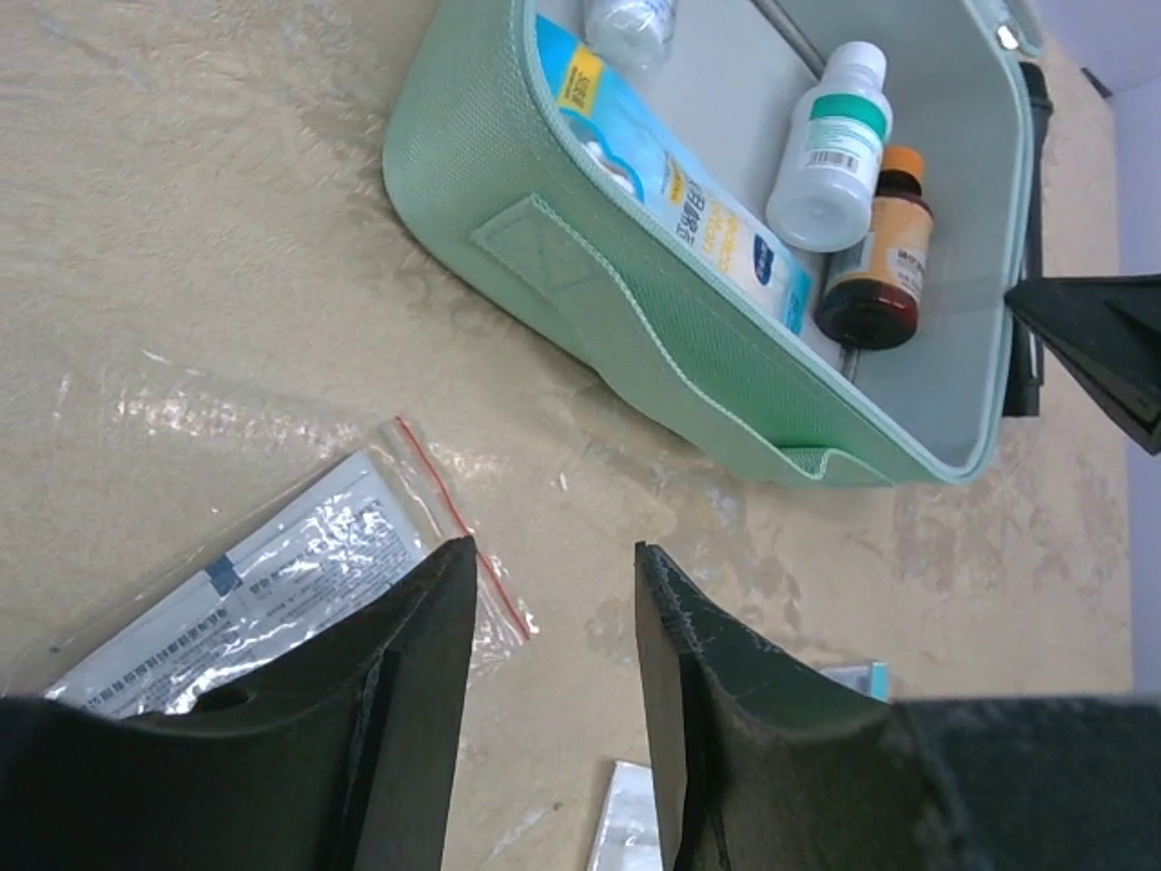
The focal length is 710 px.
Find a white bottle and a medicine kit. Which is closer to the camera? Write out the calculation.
White bottle: at (840, 126), depth ~ 31.9 cm
Medicine kit: at (501, 189), depth ~ 18.8 cm
Compare the depths: 18.8 < 31.9
Closer: medicine kit
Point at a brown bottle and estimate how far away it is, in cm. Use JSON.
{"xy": [868, 307], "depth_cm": 32.0}
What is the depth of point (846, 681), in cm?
34.7
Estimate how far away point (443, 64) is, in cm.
18.9
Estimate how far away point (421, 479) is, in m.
0.225
